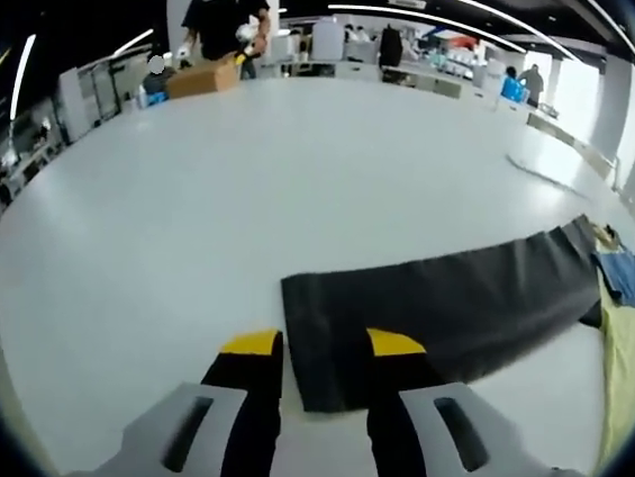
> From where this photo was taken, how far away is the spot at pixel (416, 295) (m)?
0.156 metres
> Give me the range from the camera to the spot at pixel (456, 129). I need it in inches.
16.0 inches
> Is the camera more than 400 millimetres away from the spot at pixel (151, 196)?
nope
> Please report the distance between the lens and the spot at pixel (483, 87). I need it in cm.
149.8 centimetres
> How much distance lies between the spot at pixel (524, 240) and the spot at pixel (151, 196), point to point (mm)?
445 millimetres
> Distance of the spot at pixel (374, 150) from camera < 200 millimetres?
nope
